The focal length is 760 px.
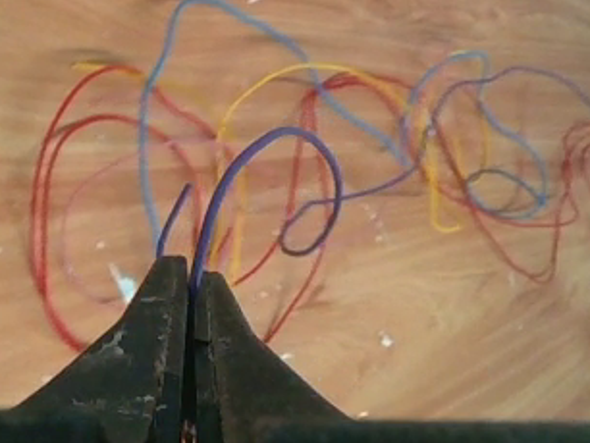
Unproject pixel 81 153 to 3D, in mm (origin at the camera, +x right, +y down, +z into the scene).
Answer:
(-82, -26, 282)

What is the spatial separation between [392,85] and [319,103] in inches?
2.87

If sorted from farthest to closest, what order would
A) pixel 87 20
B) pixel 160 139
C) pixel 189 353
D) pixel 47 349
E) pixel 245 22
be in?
pixel 245 22
pixel 160 139
pixel 87 20
pixel 47 349
pixel 189 353

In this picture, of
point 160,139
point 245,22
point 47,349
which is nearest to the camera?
point 47,349

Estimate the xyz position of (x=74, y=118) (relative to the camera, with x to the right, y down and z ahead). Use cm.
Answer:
(-8.5, -4.0, 28.0)

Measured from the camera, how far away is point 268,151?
365mm

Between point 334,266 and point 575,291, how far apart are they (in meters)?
0.309

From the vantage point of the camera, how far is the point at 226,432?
0.236 ft

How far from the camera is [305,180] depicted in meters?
0.384

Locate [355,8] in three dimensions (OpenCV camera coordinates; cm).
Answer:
(3.4, -12.1, 43.1)

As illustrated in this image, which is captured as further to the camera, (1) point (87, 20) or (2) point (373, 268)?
(2) point (373, 268)

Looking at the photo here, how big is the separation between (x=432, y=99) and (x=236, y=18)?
17.6 centimetres

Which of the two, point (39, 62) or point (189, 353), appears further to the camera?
point (39, 62)

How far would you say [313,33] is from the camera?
1.307 feet

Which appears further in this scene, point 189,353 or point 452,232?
point 452,232

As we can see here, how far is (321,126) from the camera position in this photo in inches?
15.62

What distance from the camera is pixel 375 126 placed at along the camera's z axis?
43.5 cm

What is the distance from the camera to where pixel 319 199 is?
0.391 m

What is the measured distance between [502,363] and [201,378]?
1.523 ft

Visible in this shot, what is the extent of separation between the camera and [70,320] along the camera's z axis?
272 mm

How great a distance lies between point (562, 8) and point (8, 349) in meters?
0.573

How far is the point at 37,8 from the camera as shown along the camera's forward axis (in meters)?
0.270
